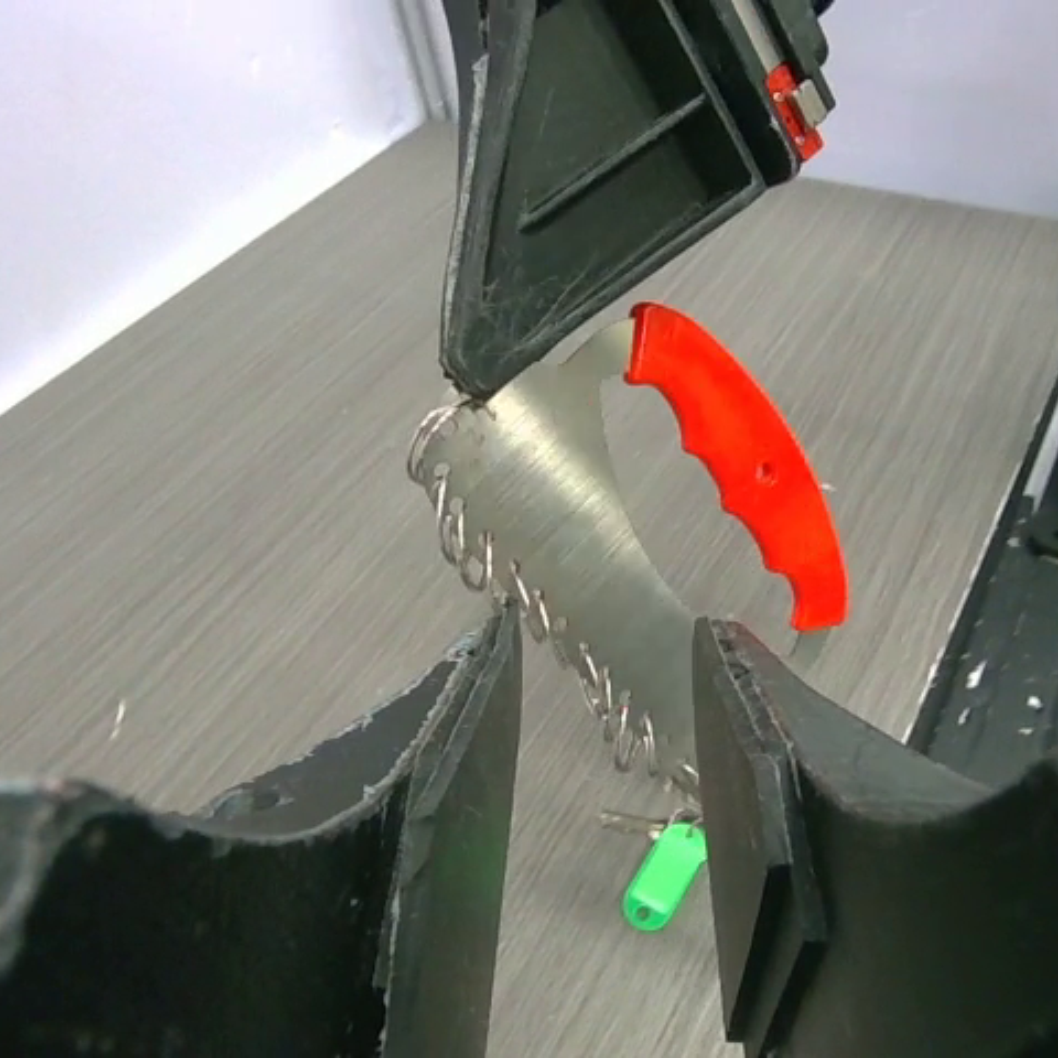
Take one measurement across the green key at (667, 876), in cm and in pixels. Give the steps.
Physical span ≈ 2.3 cm
Edges: (642, 862), (689, 890)
Span in pixels = √((689 − 642)² + (890 − 862)²) = 55 px
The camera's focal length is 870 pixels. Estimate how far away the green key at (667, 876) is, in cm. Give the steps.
Depth = focal length × physical span / span in pixels = 870 × 2.3 / 55 = 36.4 cm
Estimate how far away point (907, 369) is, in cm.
58.1
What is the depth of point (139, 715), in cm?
46.4
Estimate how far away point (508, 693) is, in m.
0.131
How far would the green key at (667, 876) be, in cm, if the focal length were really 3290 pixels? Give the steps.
Depth = focal length × physical span / span in pixels = 3290 × 2.3 / 55 = 137.6 cm
